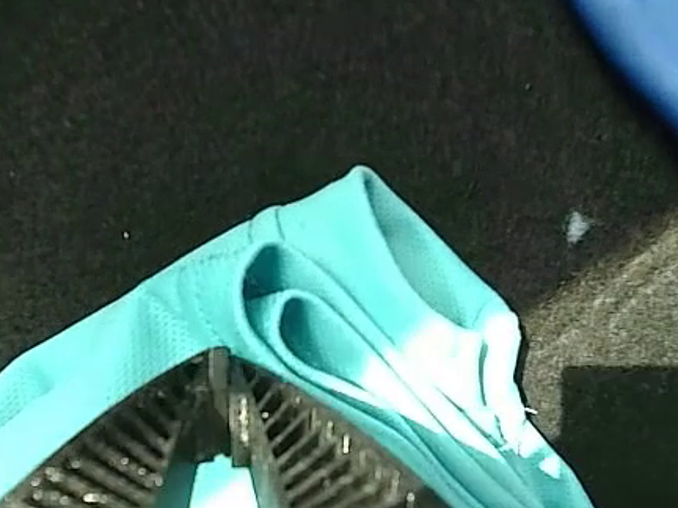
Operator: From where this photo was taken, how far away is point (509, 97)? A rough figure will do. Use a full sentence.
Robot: The estimated depth of point (509, 97) from the camera is 160 millimeters.
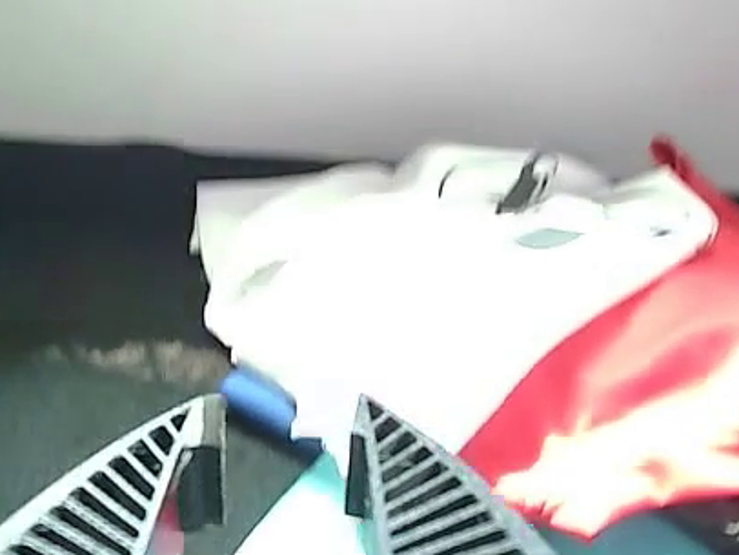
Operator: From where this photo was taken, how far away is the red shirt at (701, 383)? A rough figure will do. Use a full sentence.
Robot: The estimated depth of the red shirt at (701, 383) from the camera is 289 millimeters.
